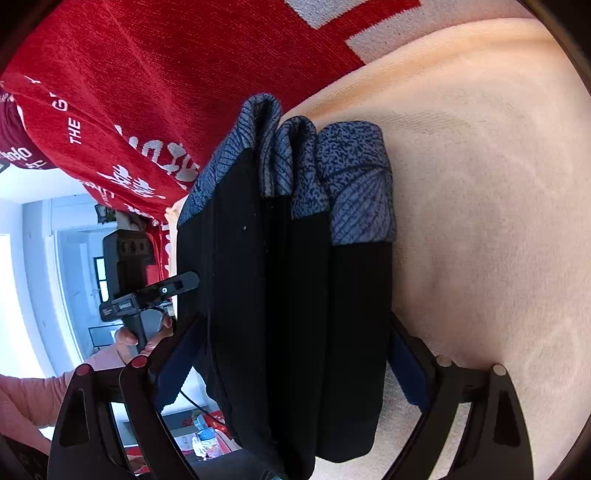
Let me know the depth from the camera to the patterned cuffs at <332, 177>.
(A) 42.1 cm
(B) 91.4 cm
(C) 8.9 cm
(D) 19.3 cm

C

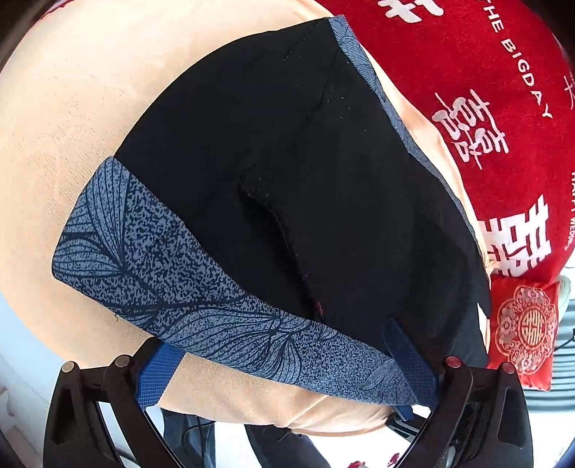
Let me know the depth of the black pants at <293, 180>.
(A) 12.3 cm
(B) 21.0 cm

A

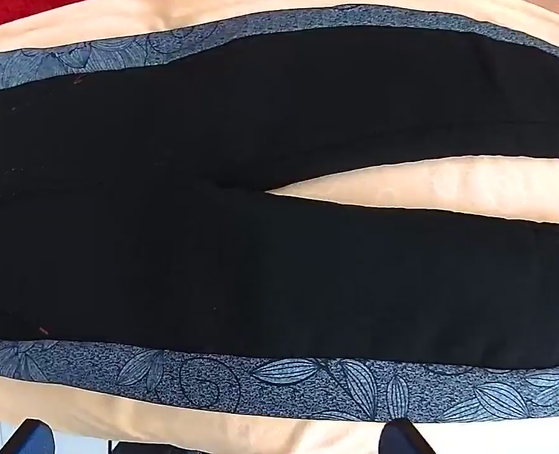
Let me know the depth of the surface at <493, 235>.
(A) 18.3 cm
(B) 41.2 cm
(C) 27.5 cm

C

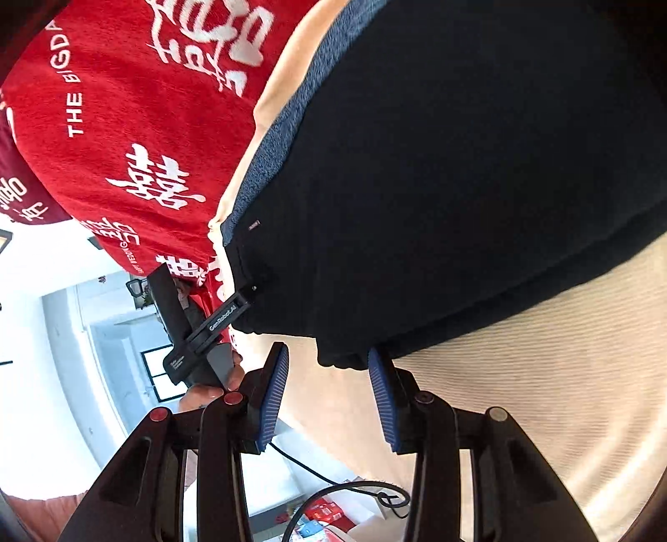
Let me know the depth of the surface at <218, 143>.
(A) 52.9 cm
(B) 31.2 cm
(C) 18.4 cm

B

